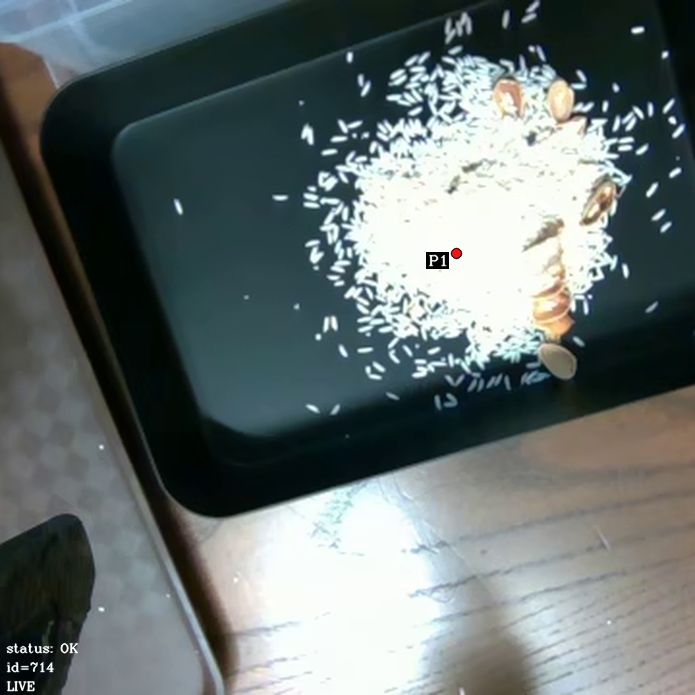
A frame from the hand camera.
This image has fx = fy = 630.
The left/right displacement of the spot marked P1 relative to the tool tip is 0.03 meters to the right.
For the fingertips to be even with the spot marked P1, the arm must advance 0.20 meters.
